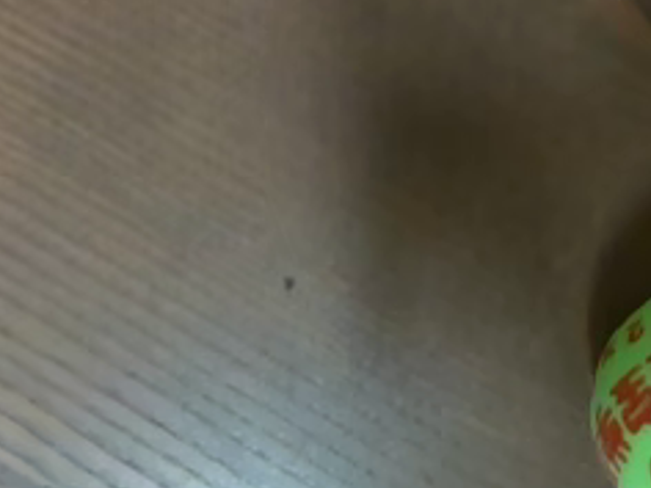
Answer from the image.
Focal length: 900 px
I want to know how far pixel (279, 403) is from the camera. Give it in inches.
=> It's 9.7 inches away.
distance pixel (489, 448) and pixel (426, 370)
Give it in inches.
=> It's about 1.1 inches.
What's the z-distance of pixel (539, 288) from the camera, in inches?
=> Approximately 9.5 inches.
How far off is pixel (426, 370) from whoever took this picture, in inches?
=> 9.6 inches or so.
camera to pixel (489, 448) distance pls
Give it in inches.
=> Somewhere near 9.4 inches.
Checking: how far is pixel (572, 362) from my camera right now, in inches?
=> It's roughly 9.4 inches from the lens.
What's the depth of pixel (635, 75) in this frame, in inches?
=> Close to 9.6 inches.
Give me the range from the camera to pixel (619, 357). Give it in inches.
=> It's about 7.9 inches away.
